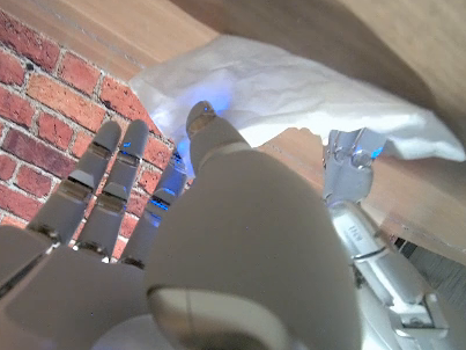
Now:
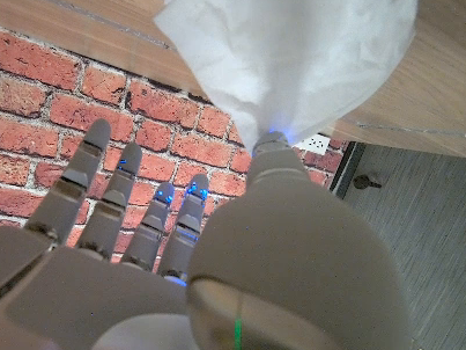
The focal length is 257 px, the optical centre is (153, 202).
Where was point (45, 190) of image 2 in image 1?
hidden
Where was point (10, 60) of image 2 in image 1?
[124, 106]
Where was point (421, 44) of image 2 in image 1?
[441, 199]
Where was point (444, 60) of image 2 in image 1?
[460, 211]
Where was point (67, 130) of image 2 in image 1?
[149, 165]
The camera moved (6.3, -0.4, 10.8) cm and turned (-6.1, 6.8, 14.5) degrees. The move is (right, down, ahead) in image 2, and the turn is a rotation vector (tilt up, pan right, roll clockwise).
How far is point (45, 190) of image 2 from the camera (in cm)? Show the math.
Same point in image 1: hidden, so can't triangulate
Depth: about 57.3 cm
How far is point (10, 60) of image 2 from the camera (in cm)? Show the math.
Same point in image 1: (124, 106)
Lens distortion: small, but non-square pixels can throw off triangulation
Depth: about 47.7 cm
